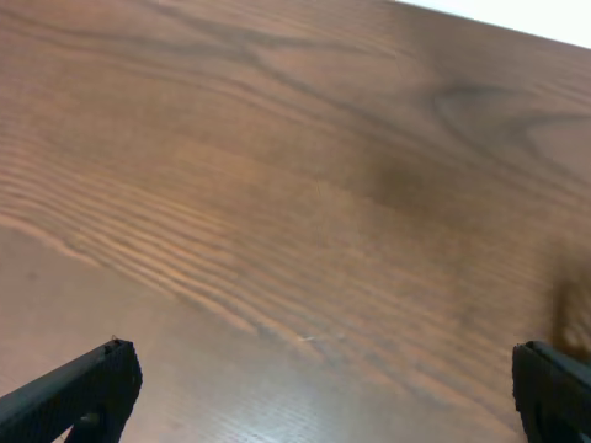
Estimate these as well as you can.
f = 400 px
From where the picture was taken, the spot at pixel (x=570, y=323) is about 0.30 m away.
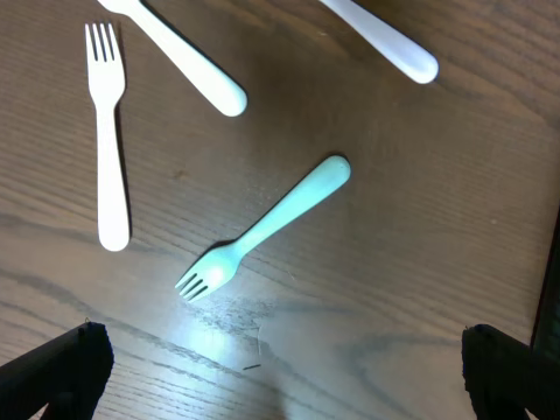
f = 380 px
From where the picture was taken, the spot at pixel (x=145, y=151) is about 0.28 m away.
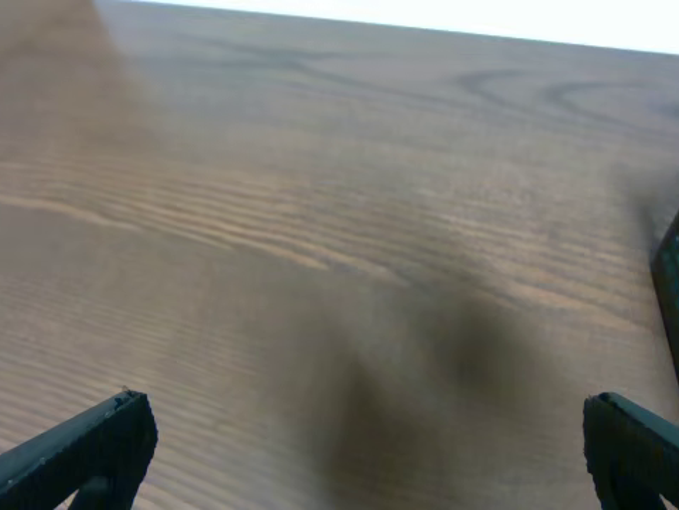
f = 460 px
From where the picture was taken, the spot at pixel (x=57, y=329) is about 0.33 m away.
